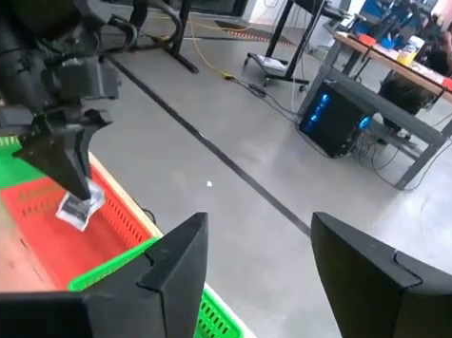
Q1. Along the gripper's pointing direction, would the orange basket @ (71, 251) lie beyond a 30 centimeters advance? Return a boolean.
A1. false

Q2. How far is the green basket @ (217, 327) from where the fingertips are? Measure in centimeters.
A2. around 27.6 centimeters

Q3. Across and up/down, how far is the orange basket @ (71, 251) from where the TCP is pointing? Measure in centimeters.
A3. 21.3 centimeters left, 17.0 centimeters down

Q4. Is the gripper going to be short of the small white packet even after moving 10 centimeters in the direction it points? Return a boolean.
A4. true

Q5. is the small white packet left of the jaws
Return a boolean.
A5. true

